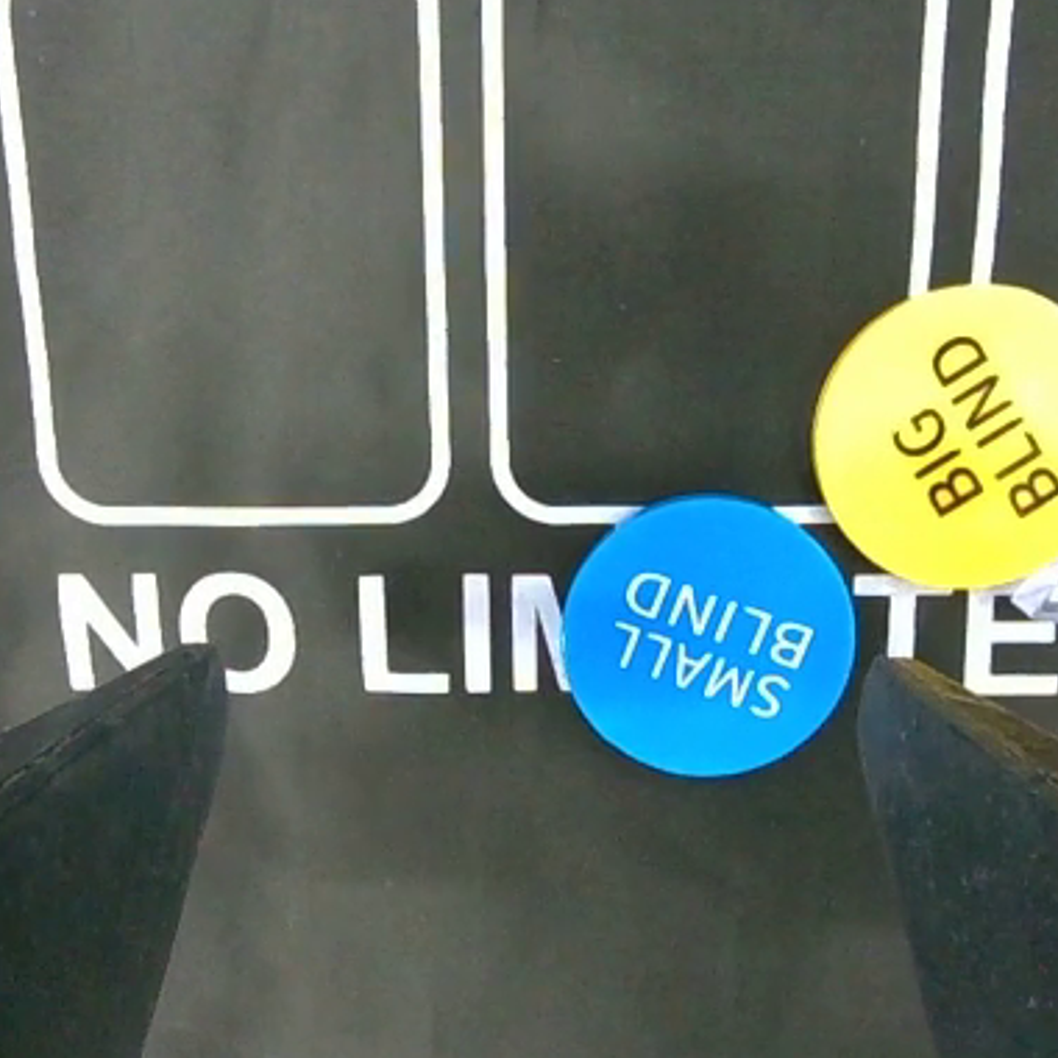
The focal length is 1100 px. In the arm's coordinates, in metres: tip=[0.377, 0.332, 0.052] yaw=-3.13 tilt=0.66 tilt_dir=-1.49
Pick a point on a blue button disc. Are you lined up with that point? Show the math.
Blue button disc: at (711, 616)
Spot straight below the gripper: (557, 600)
Offset right in the picture ≈ 0.026 m
Offset up in the picture ≈ -0.002 m
Picture right, in the arm's axes = (cos(yaw), sin(yaw)) = (cos(-3.13), sin(-3.13)) = (-1.000, -0.012)
Picture up, in the arm's axes = (-sin(yaw), cos(yaw)) = (0.012, -1.000)
Move = offset right × picture right + offset up × picture up = 0.026 × (-1.000, -0.012) + (-0.002) × (0.012, -1.000) = (-0.026, 0.002) m
Goal = tip + move = (0.377, 0.332) + (-0.026, 0.002) = (0.351, 0.334) m
Length of the move = √((-0.026)² + 0.002²) = 0.026 m
Lined up (within 0.02 m)? 0.026 ≥ 0.02, so no
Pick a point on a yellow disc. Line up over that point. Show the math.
Yellow disc: at (970, 427)
Spot straight below the gripper: (557, 600)
Offset right in the picture ≈ 0.066 m
Offset up in the picture ≈ 0.030 m
Picture right, in the arm's axes = (cos(yaw), sin(yaw)) = (cos(-3.13), sin(-3.13)) = (-1.000, -0.012)
Picture up, in the arm's axes = (-sin(yaw), cos(yaw)) = (0.012, -1.000)
Move = offset right × picture right + offset up × picture up = 0.066 × (-1.000, -0.012) + 0.030 × (0.012, -1.000) = (-0.066, -0.031) m
Goal = tip + move = (0.377, 0.332) + (-0.066, -0.031) = (0.311, 0.301) m
Length of the move = √((-0.066)² + (-0.031)²) = 0.073 m
Lined up to begin with (within 0.02 m)? 0.073 ≥ 0.02, so no
